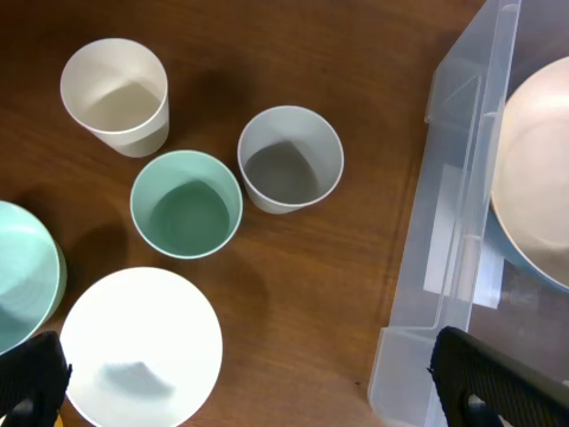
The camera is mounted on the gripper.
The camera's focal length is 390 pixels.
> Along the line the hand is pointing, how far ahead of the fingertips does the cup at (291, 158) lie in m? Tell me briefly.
About 0.270 m.
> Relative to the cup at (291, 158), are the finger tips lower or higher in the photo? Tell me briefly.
In the photo, the finger tips appear lower than the cup at (291, 158).
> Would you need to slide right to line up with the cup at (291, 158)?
Yes.
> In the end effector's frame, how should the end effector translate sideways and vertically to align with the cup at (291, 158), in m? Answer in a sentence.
You'd move 0.034 m to the right and 0.037 m down.
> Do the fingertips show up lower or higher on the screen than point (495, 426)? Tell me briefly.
In the photo, the fingertips appear higher than point (495, 426).
